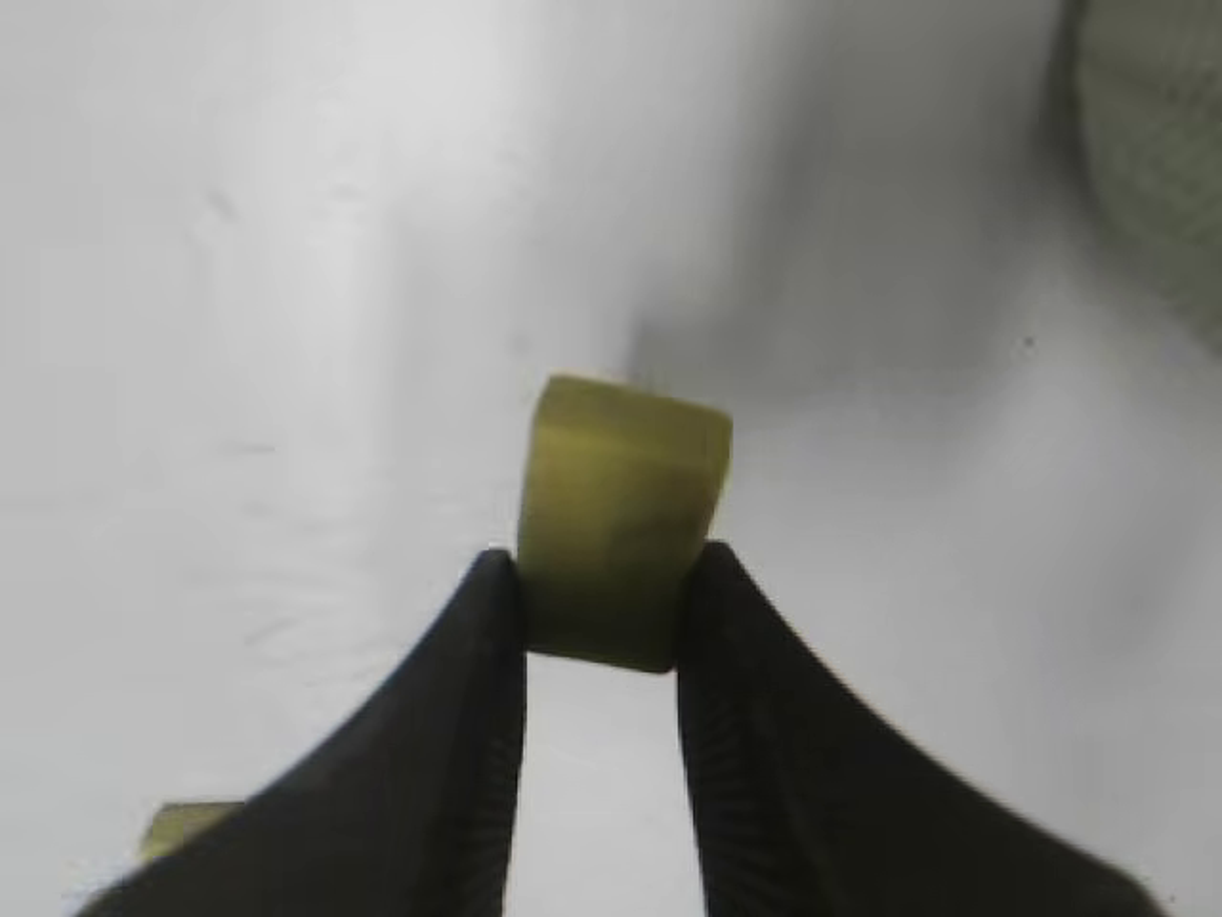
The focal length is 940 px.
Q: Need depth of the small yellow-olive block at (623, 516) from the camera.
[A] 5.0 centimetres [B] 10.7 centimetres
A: B
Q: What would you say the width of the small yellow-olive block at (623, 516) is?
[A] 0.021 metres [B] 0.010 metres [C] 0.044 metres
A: A
